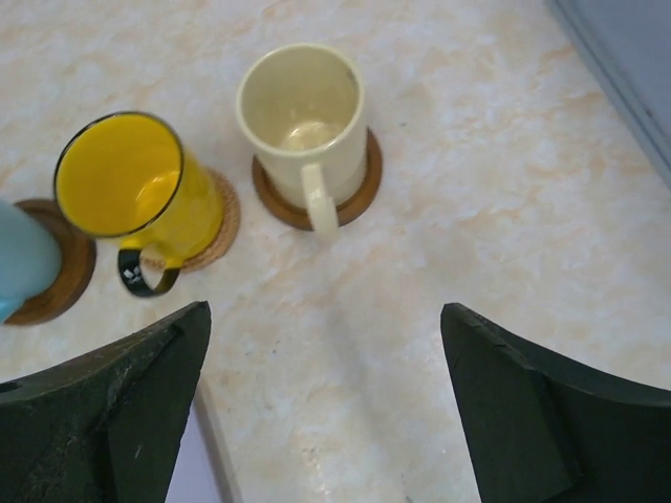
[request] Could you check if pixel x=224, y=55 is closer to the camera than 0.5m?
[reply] yes
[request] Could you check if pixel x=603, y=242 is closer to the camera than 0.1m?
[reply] no
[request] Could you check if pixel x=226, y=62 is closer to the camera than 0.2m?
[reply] no
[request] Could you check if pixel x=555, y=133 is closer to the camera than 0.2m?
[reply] no
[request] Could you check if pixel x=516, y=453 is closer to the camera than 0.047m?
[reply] no
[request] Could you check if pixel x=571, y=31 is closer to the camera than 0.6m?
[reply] yes
